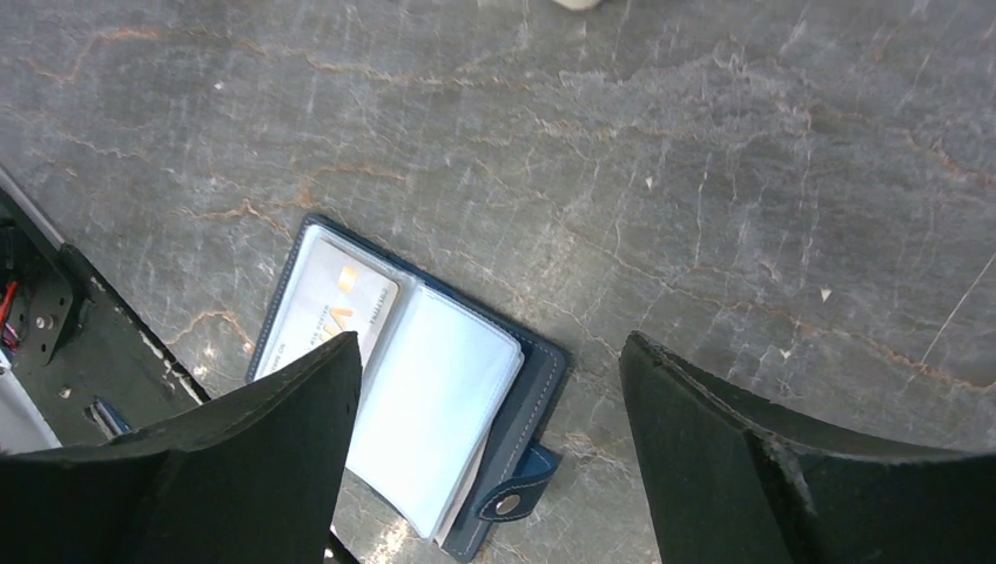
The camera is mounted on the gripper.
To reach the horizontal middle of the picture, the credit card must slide right.
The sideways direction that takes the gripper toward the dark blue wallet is right.
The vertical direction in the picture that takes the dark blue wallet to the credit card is up.
